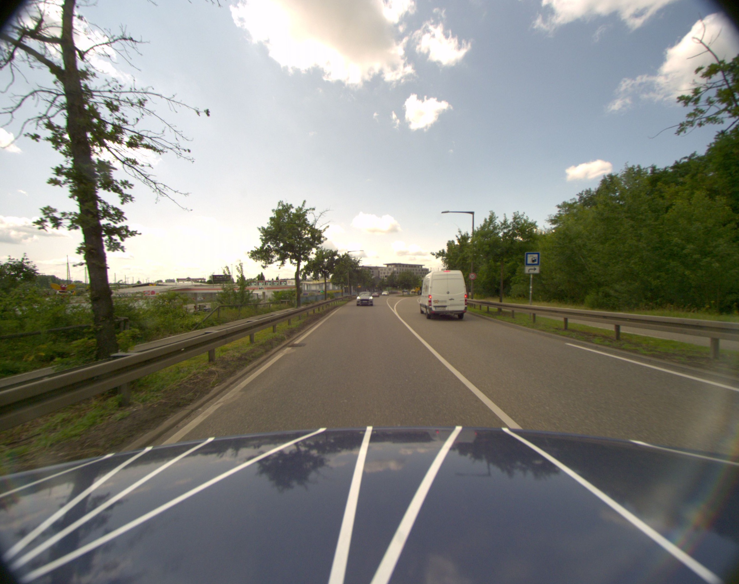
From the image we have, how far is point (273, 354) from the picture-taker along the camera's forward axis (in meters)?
6.92

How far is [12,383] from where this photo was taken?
5058mm

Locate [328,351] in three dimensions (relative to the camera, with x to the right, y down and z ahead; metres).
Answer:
(-1.17, 1.70, 7.52)

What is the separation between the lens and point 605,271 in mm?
13912

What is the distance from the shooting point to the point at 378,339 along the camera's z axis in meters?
9.16

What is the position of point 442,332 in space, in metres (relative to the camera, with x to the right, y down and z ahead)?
(2.91, 1.61, 10.50)

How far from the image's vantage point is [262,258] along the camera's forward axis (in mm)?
14342

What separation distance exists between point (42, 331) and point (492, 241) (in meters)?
17.1

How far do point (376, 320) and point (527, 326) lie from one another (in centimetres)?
740

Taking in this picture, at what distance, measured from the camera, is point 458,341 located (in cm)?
865

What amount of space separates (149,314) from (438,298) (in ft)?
39.1

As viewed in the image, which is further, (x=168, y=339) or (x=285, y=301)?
(x=285, y=301)

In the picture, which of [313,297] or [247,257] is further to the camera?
[313,297]

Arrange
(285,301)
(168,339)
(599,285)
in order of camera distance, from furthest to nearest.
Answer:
(285,301), (599,285), (168,339)

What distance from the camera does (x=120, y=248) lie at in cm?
389

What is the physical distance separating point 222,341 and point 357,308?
66.5 ft

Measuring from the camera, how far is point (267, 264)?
14.5 meters

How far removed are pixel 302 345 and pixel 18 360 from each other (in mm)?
5804

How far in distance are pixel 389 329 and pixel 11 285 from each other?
12416mm

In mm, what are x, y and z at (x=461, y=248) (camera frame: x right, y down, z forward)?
(9507, -4489, 27366)

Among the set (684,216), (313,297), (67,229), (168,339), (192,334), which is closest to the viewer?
(67,229)

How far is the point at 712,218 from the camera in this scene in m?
10.8
